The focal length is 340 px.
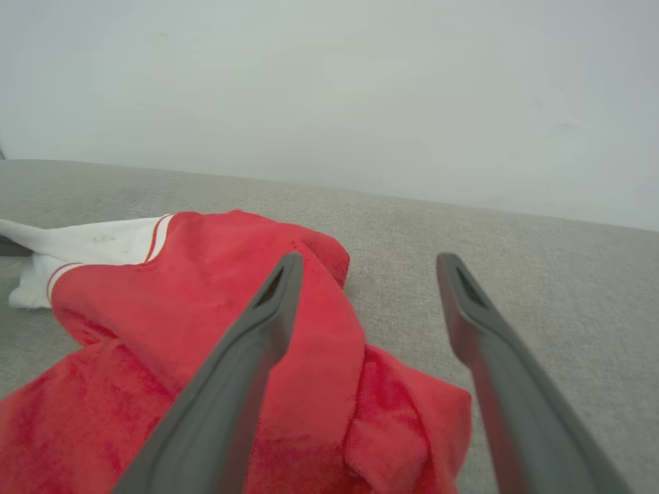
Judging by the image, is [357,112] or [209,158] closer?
[357,112]

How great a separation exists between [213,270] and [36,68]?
743 millimetres

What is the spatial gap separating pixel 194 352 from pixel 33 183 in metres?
0.414

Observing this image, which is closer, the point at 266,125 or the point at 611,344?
the point at 611,344

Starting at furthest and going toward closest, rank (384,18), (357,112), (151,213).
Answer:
(357,112) → (384,18) → (151,213)

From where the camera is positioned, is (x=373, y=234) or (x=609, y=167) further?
(x=609, y=167)

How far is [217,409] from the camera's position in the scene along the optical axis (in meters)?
0.065

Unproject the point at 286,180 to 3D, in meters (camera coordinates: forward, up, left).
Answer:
(0.626, 0.124, 0.078)

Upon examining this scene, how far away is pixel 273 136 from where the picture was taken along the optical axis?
1.933ft

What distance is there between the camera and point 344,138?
553mm

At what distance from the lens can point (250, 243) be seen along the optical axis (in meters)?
0.235

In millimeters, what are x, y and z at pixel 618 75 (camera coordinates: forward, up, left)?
(394, 231, -387)

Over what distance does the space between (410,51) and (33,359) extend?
1.689ft

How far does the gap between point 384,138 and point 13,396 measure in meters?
0.504

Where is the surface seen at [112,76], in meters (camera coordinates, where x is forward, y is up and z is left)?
(0.624, 0.307, 0.389)

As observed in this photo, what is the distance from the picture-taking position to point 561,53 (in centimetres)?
40.3

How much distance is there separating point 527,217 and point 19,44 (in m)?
0.927

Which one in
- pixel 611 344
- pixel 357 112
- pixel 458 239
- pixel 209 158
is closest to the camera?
pixel 611 344

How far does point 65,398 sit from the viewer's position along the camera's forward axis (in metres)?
0.165

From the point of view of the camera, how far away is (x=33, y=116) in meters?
0.734

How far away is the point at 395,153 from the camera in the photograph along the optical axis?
21.24 inches

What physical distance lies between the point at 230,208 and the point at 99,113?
1.704 feet

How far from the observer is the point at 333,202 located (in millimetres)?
370
